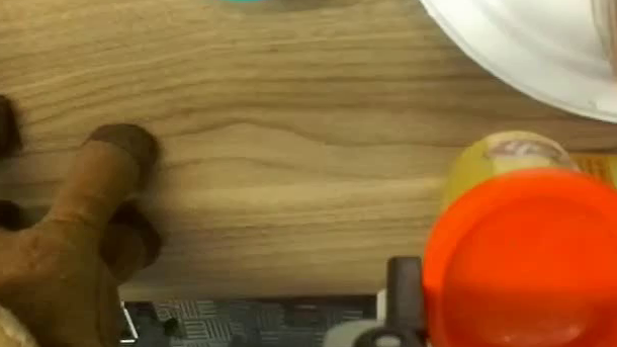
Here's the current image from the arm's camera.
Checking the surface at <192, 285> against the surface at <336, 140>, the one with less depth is the surface at <336, 140>.
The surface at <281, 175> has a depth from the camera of three hundred fifty-five millimetres.
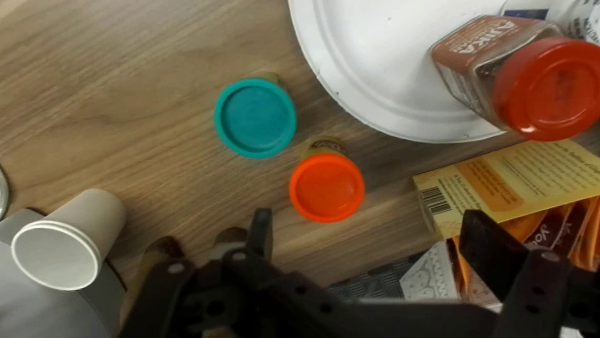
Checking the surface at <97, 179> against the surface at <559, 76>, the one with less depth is the surface at <559, 76>.
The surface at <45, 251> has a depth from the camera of two hundred sixty-five millimetres.
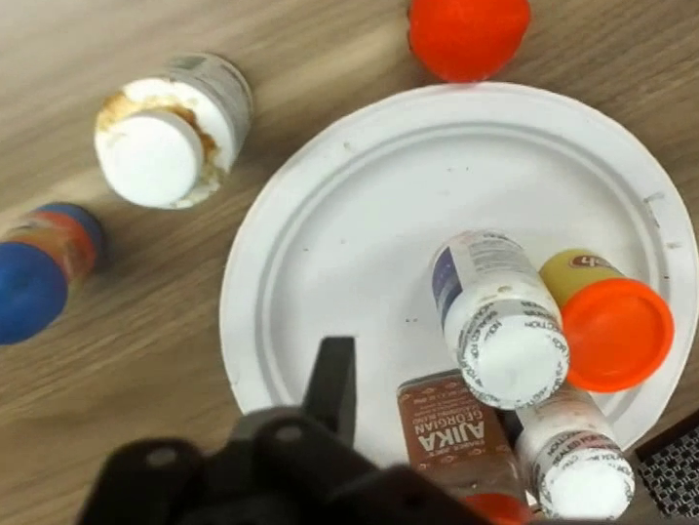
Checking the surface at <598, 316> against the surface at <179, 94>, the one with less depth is the surface at <179, 94>.
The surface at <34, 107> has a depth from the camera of two hundred ninety-nine millimetres.
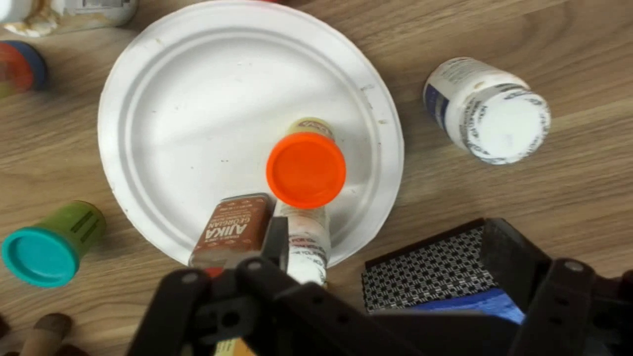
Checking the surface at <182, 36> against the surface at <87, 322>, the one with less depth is the surface at <182, 36>.
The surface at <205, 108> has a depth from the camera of two hundred sixty-four millimetres.
